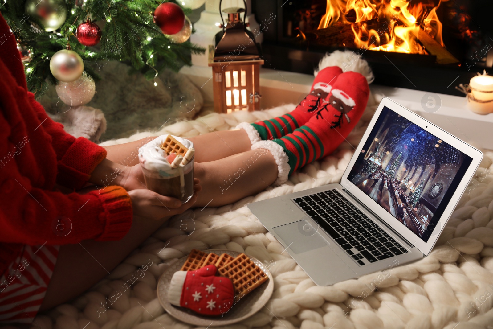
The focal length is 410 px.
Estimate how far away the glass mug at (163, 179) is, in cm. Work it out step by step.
Opposite edges: (144, 179), (194, 179)
Real size: about 8.6 cm
Apparent size = 194 - 144 = 50 px
Depth = focal length * real size / apparent size = 410 * 8.6 / 50 = 70.5 cm
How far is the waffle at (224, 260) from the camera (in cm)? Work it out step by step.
Opposite edges: (214, 265), (229, 255)
Real size: about 3.4 cm
Apparent size = sqrt((229 - 214)^2 + (265 - 255)^2) = 18 px
Depth = focal length * real size / apparent size = 410 * 3.4 / 18 = 77.4 cm
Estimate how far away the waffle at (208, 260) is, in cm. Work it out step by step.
Opposite edges: (210, 252), (201, 267)
Real size: about 3.3 cm
Apparent size = sqrt((210 - 201)^2 + (267 - 252)^2) = 17 px
Depth = focal length * real size / apparent size = 410 * 3.3 / 17 = 79.6 cm
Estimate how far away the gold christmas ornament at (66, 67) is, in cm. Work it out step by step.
Opposite edges: (49, 65), (83, 65)
Real size: about 9.4 cm
Apparent size = 83 - 49 = 34 px
Depth = focal length * real size / apparent size = 410 * 9.4 / 34 = 113.4 cm
